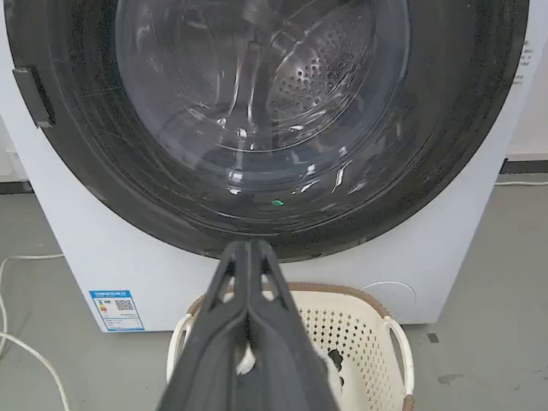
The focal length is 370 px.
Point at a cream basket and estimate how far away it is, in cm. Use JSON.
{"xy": [348, 321], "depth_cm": 58.5}
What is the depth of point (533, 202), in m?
0.965
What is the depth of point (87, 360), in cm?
66.3
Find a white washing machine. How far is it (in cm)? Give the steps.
Position in the image: (277, 103)
Endpoints: (17, 148), (507, 148)
Apparent span = 507 - 17 = 490 px
True span ≈ 59.3 cm
Distance = focal length · true span / apparent span = 370 · 59.3 / 490 = 44.8 cm
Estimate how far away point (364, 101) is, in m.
0.440
